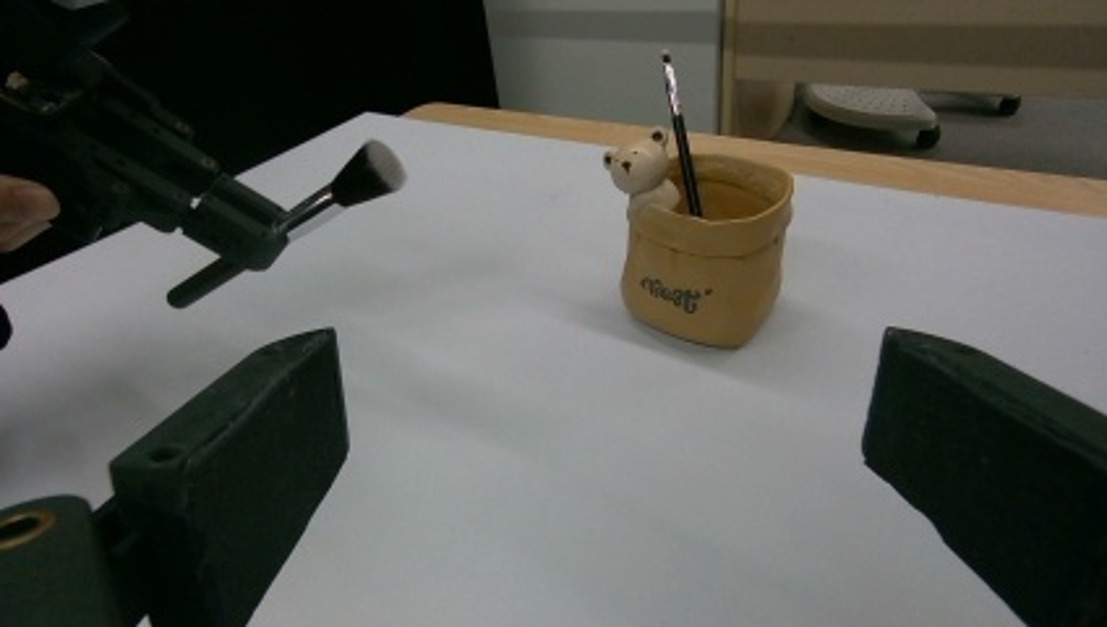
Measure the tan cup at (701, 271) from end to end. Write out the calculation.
True span: about 9.8 cm
Edge pixels: (691, 339), (719, 156)
Apparent span = sqrt((719 - 691)^2 + (339 - 156)^2) = 185 px
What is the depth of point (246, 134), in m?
1.341
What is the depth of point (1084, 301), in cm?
28.2
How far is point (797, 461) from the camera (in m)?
0.236
